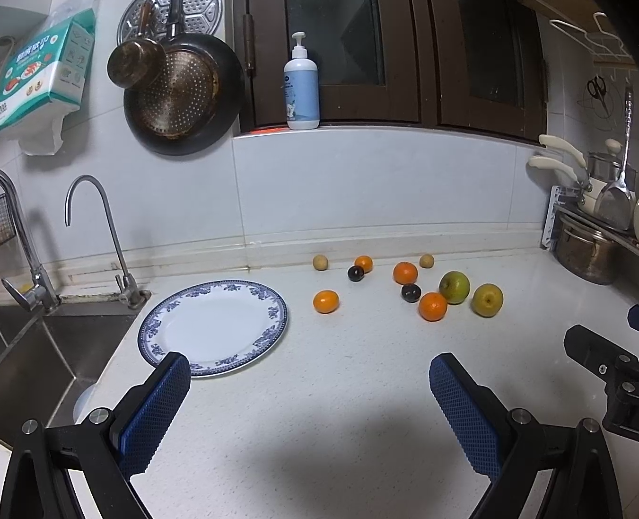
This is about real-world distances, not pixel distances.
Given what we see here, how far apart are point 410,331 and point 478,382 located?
0.386 feet

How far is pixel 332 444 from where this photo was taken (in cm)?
22.4

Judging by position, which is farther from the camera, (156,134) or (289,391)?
(156,134)

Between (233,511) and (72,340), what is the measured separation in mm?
559

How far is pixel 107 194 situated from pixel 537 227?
986 millimetres

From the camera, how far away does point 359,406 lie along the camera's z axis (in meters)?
0.262

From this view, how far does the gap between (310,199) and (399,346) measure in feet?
0.993

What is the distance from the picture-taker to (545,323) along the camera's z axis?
0.343m

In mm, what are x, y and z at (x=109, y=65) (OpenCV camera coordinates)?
(-323, -310, 288)

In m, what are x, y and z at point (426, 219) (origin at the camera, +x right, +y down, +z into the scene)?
(0.216, -0.081, 0.556)

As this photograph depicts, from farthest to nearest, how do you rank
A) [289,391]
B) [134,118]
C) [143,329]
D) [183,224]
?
1. [183,224]
2. [134,118]
3. [143,329]
4. [289,391]

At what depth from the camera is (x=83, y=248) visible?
502mm

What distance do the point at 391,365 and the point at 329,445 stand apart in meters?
0.123

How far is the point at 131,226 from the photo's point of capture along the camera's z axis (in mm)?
500

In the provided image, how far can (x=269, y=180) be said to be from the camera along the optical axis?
19.52 inches

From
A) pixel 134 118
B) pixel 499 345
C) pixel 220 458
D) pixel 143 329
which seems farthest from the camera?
pixel 134 118

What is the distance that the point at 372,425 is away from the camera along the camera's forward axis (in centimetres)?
24.0

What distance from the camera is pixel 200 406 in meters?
0.259

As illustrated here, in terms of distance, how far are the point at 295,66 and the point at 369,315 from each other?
16.59 inches

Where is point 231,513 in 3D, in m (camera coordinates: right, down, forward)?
(-0.068, 0.200, 0.157)

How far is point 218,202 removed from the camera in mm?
503

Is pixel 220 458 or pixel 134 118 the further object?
pixel 134 118
